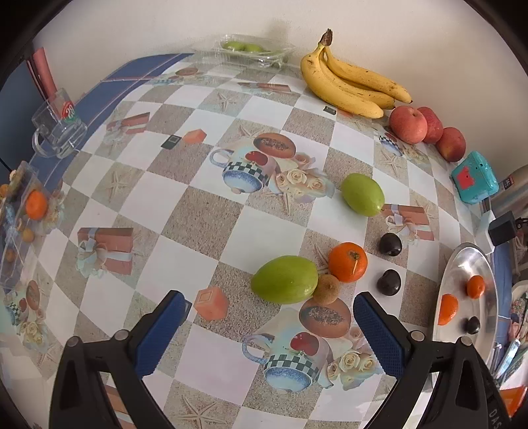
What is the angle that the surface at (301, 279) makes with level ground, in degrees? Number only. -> 14
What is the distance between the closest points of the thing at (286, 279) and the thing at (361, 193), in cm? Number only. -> 8.2
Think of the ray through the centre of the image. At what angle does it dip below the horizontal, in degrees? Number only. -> 64
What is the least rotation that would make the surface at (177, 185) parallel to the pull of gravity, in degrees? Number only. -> 90
